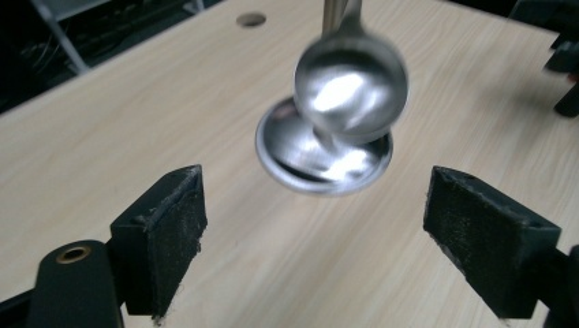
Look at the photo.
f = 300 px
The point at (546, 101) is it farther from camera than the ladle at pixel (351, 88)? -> yes
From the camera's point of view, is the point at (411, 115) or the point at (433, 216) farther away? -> It would be the point at (411, 115).
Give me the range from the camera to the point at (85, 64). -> Close to 1.477 m.
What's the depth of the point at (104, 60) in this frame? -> Approximately 1.614 m.
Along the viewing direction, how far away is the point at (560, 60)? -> Approximately 0.249 m.
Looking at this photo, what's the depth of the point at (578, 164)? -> Approximately 0.303 m.
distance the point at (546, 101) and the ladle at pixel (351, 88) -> Best guess: 0.320 m.
